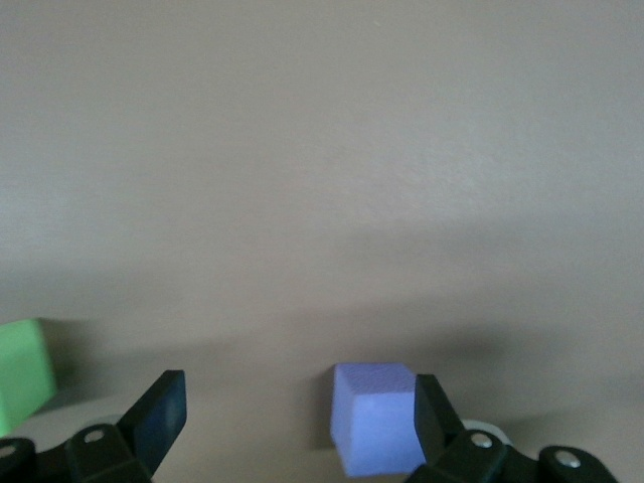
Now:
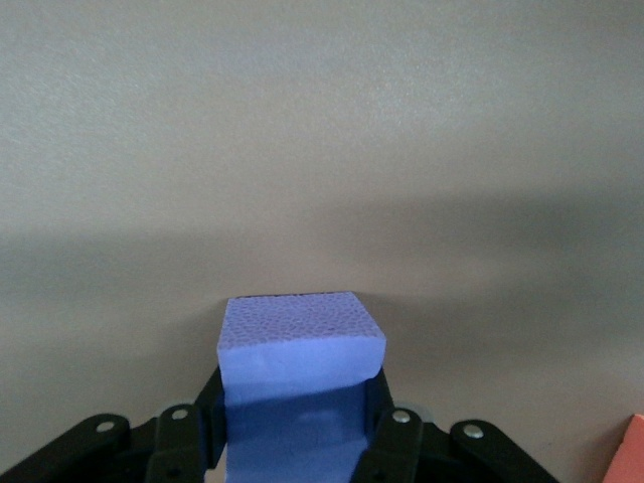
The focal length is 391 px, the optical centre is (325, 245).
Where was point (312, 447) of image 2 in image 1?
out of view
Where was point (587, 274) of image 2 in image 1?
out of view
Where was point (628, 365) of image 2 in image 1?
out of view
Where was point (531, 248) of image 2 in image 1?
out of view
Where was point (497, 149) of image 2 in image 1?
hidden
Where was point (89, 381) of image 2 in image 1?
out of view
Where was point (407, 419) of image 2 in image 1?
on the gripper
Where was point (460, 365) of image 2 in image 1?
out of view
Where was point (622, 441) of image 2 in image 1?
out of view
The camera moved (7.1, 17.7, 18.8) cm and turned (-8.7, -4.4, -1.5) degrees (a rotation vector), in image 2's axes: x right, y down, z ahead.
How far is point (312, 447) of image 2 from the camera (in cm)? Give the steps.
Match in image 1: out of view, so can't triangulate
Depth by eye ≈ 13.4 cm
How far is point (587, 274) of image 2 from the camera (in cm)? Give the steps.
Match in image 1: out of view, so can't triangulate
Depth by eye ≈ 20.3 cm
